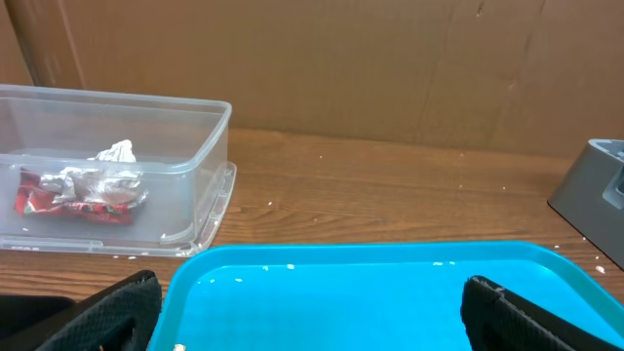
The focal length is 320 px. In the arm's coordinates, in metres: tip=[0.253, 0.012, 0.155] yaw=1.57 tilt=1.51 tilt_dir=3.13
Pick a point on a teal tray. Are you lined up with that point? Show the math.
Teal tray: pixel (293, 296)
Going straight down, the gripper lands: below the picture
Error right in the picture ≈ 0.000 m
Error up in the picture ≈ 0.129 m
Picture right, in the arm's axes = (cos(yaw), sin(yaw)) = (cos(1.57), sin(1.57)) = (0.001, 1.000)
Picture up, in the arm's axes = (-sin(yaw), cos(yaw)) = (-1.000, 0.001)
Move = error right × picture right + error up × picture up = 0.000 × (0.001, 1.000) + 0.129 × (-1.000, 0.001) = (-0.129, 0.000) m
Target = tip + move = (0.253, 0.012) + (-0.129, 0.000) = (0.124, 0.012) m
Distance to move = √((-0.129)² + 0.000²) = 0.129 m
Lined up (within 0.02 m)? 0.129 ≥ 0.02, so no
